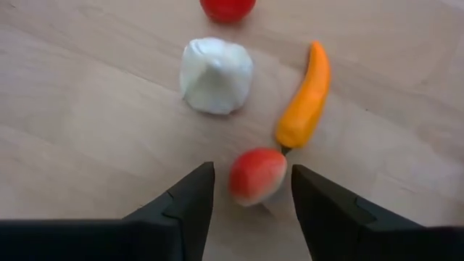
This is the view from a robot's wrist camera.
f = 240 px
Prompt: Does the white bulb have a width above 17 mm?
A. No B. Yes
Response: B.

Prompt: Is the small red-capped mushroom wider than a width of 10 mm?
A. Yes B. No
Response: A.

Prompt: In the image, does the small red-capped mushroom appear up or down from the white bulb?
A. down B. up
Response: A.

